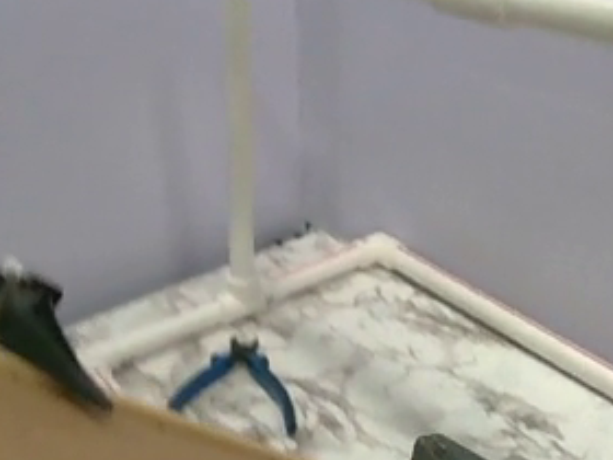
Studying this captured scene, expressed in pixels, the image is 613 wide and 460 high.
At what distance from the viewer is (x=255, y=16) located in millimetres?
1007

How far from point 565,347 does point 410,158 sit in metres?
0.266

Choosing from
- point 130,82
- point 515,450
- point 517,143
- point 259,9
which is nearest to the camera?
point 515,450

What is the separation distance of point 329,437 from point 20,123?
0.441m

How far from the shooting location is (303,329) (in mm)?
907

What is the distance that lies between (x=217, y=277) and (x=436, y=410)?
33.1 centimetres

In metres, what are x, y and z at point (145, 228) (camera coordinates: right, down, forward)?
(-0.190, -0.001, 1.004)

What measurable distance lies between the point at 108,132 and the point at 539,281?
47.0 centimetres

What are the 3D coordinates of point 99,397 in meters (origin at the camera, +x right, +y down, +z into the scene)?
(-0.121, 0.098, 0.488)

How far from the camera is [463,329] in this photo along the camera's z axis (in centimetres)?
90.0

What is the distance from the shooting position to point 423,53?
2.987 feet

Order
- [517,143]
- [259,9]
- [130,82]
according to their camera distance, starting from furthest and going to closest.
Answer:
1. [259,9]
2. [130,82]
3. [517,143]

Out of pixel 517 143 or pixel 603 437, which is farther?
pixel 517 143

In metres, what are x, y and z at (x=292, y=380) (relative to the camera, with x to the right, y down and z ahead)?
(-0.014, 0.146, 0.830)

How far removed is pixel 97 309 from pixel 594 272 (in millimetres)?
539

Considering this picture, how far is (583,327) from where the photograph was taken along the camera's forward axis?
2.745 feet

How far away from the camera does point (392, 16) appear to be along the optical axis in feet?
3.050

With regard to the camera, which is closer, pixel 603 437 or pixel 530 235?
pixel 603 437

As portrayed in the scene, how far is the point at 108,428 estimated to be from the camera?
47.5cm

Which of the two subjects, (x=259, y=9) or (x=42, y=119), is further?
(x=259, y=9)

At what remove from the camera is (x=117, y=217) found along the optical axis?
0.974 meters

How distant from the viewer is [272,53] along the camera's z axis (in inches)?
40.90

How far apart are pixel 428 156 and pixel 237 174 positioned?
215 millimetres
